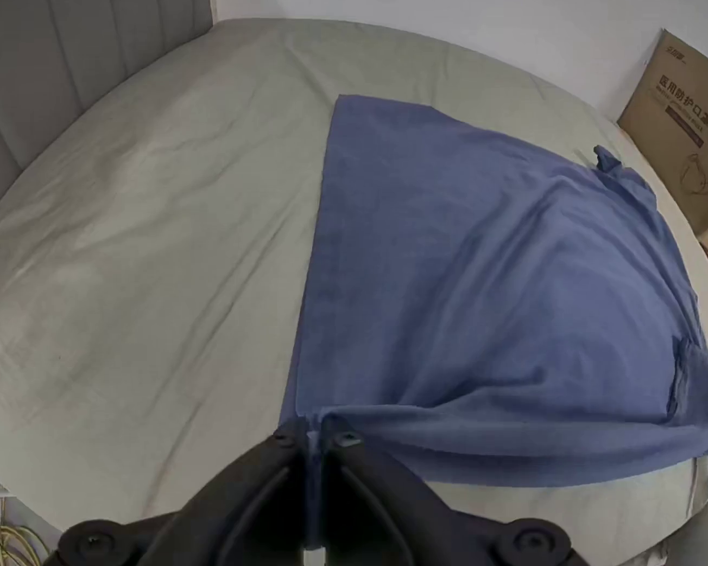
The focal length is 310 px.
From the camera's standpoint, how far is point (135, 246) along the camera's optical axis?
0.213 meters

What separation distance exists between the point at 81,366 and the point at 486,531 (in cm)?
24.5

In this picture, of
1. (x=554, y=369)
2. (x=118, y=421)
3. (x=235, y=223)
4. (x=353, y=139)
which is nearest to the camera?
(x=118, y=421)

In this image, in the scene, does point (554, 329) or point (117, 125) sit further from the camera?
point (117, 125)

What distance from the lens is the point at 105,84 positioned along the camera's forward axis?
36.9 cm

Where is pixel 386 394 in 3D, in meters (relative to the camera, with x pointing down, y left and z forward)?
(0.068, -0.021, 0.183)

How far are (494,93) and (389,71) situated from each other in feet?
0.756

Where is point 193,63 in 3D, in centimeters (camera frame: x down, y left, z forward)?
(-43.7, 29.5, 44.8)

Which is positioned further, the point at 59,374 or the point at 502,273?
the point at 502,273

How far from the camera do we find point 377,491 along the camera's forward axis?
64mm

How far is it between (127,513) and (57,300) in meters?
0.179

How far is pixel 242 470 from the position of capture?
0.070m

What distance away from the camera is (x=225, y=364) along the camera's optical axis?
180 mm

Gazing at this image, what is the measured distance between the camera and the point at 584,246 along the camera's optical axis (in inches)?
11.62

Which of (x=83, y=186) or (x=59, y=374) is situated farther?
(x=83, y=186)

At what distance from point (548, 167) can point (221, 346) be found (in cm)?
47.9

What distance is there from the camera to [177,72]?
1.373 feet

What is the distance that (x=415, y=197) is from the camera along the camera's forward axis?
0.952 feet

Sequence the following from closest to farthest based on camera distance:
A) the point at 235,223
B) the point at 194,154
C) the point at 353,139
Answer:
the point at 235,223 < the point at 194,154 < the point at 353,139

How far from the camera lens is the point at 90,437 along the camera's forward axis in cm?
13.2

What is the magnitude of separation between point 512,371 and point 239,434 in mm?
186

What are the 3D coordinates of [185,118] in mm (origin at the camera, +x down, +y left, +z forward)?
(-220, 212, 325)

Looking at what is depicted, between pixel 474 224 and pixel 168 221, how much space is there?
28.2cm
